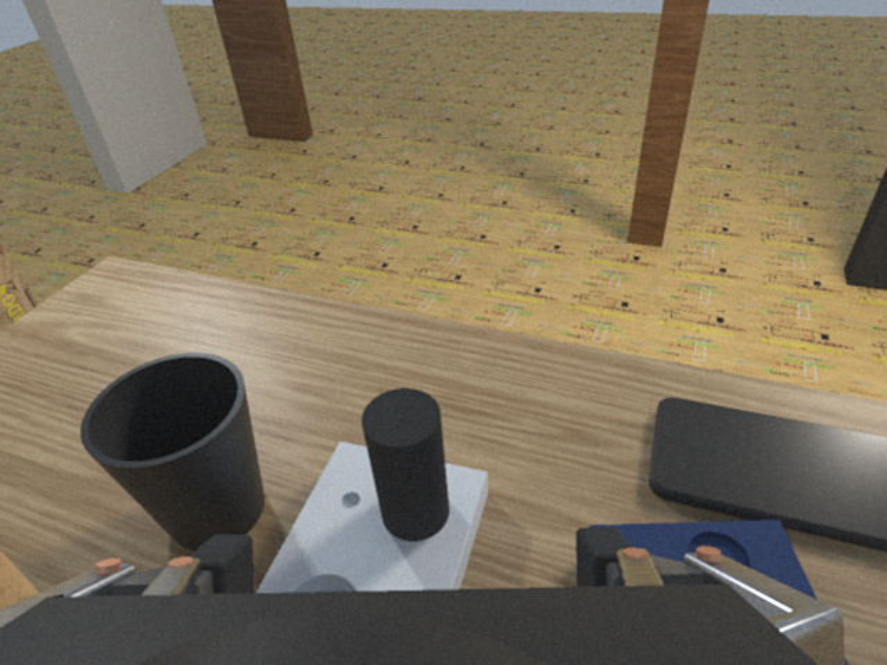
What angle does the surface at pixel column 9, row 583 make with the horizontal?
about 90°
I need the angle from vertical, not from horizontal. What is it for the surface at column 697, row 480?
about 90°
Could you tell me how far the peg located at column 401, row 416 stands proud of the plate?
about 7 cm
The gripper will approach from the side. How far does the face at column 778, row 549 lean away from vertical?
about 90°
